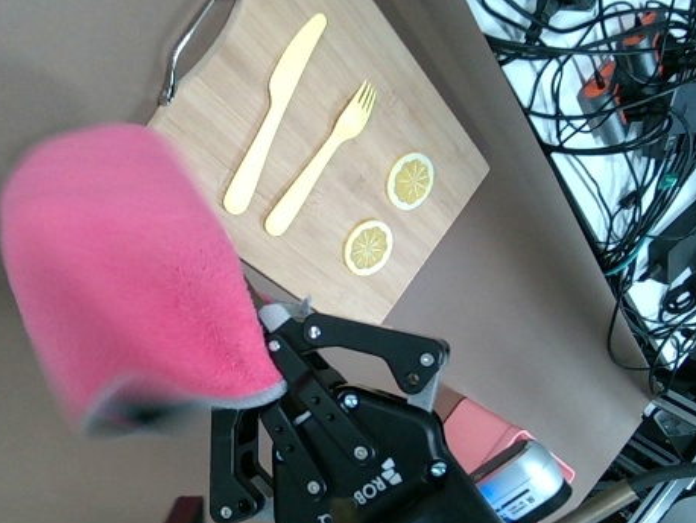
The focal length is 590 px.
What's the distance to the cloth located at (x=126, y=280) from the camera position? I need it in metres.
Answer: 0.231 metres
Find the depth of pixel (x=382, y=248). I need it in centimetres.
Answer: 64.0 centimetres
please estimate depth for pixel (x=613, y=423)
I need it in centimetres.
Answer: 122.2 centimetres
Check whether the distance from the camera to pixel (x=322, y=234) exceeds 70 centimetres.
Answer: no
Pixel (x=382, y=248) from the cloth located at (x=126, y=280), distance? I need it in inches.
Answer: 16.8 inches
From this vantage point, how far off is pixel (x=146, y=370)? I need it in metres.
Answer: 0.223 metres
